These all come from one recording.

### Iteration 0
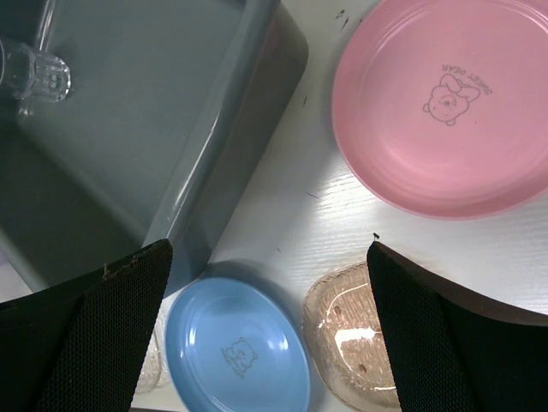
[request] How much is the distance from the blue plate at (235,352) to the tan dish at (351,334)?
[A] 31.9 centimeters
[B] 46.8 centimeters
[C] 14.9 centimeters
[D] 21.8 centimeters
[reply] C
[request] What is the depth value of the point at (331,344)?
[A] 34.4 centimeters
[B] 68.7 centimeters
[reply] A

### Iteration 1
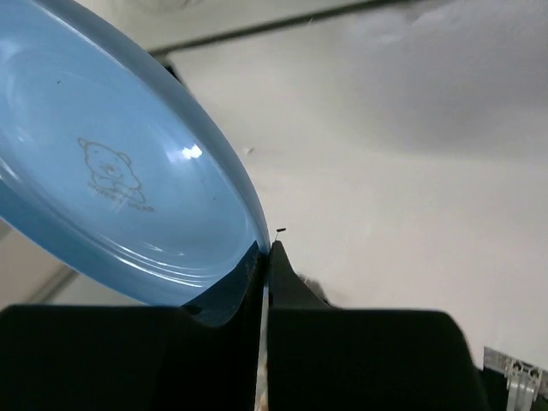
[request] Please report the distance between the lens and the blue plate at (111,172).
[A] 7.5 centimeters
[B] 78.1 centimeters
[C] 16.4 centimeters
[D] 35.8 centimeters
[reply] C
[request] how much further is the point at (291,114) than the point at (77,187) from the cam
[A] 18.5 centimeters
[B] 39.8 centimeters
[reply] A
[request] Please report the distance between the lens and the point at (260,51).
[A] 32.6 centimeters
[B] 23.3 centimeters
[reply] A
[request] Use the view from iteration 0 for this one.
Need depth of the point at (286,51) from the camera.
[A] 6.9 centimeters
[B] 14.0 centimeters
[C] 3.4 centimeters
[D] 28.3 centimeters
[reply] D

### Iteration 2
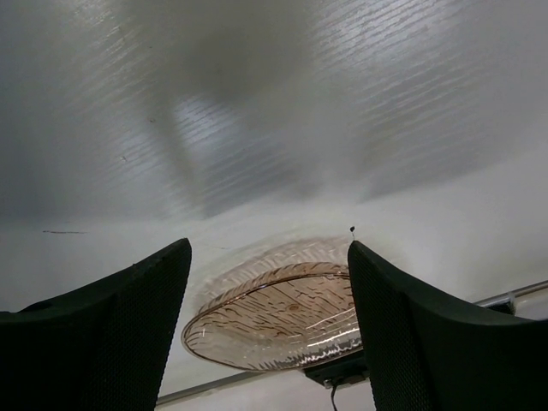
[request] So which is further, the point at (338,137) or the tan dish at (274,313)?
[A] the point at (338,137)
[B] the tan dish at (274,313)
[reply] B
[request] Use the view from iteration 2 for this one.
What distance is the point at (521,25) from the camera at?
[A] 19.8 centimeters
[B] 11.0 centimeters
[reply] B
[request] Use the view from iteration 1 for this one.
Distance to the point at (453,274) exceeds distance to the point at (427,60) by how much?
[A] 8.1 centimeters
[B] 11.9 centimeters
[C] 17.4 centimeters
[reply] C
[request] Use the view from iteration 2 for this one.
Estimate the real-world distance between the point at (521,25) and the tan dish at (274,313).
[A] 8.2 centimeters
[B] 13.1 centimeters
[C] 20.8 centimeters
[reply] C
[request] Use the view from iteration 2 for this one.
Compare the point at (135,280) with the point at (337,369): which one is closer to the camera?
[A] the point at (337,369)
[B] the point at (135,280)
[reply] B
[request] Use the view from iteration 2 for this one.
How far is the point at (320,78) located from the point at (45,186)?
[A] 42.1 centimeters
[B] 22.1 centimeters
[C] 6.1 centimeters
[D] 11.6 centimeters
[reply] D
